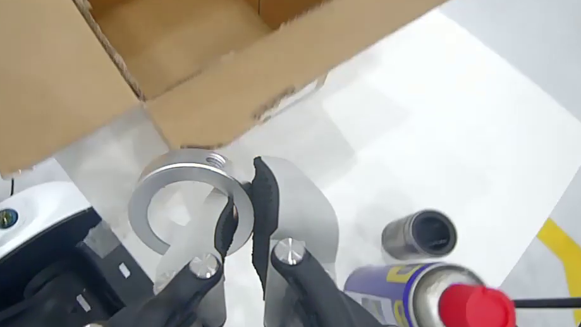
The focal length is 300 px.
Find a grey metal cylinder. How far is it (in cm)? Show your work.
Location: (428, 233)
Endpoints: (382, 237), (455, 231)
Apparent span = sqrt((455 - 382)^2 + (237 - 231)^2) = 73 px
Actual span ≈ 8.1 cm
Depth = focal length * actual span / apparent span = 300 * 8.1 / 73 = 33.3 cm
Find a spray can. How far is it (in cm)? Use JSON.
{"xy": [442, 303], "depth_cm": 19.2}
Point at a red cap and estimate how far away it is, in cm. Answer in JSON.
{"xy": [475, 312], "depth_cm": 17.0}
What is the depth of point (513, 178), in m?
0.386
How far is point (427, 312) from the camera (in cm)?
19.8
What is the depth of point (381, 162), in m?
0.397
